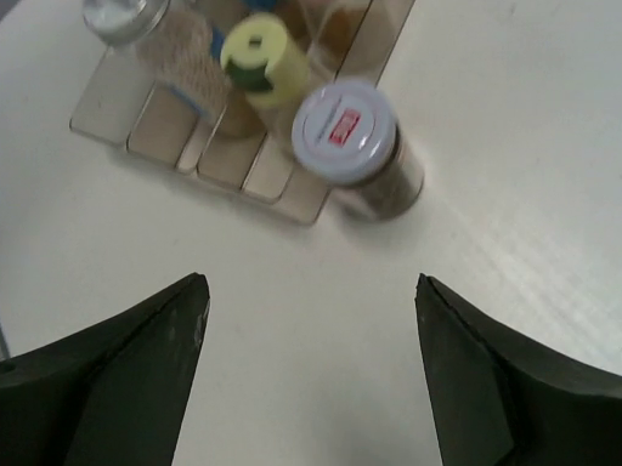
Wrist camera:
> Determine whether pixel x=286, y=174 or pixel x=317, y=131 is closer to the camera. Answer in a sentence.
From the camera's viewpoint, the closer of pixel x=286, y=174 and pixel x=317, y=131 is pixel x=317, y=131.
> depth of pixel x=514, y=91
Answer in a sentence.
Relative to the camera, pixel x=514, y=91 sits at a depth of 33.4 centimetres.
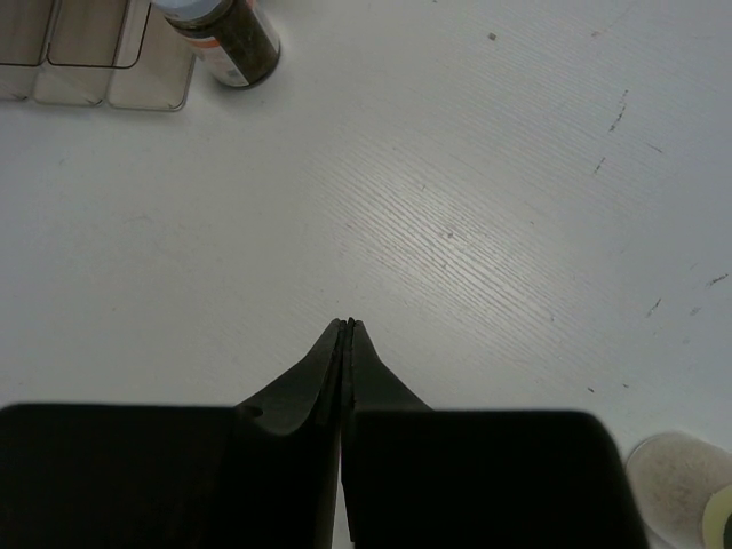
> Determine whether pixel x=596, y=412 or pixel x=337, y=207 is closer to the camera. Answer in a sentence.
From the camera's viewpoint, the closer of pixel x=596, y=412 and pixel x=337, y=207 is pixel x=596, y=412.
> depth of pixel x=459, y=183
Answer in a sentence.
Relative to the camera, pixel x=459, y=183 sits at a depth of 32.7 centimetres.
